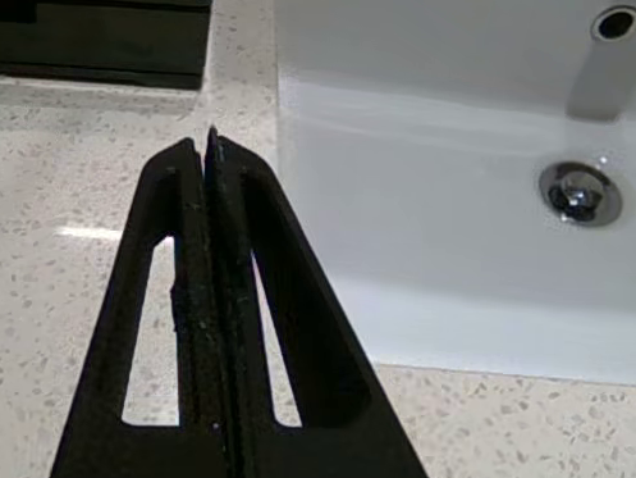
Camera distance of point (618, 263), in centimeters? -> 61.8 centimeters
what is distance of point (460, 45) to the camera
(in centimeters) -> 61.9 centimeters
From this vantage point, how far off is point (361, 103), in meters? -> 0.636 meters
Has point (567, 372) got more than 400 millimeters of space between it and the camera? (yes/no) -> yes
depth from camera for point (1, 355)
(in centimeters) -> 34.0 centimeters
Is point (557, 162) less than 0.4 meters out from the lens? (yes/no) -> no
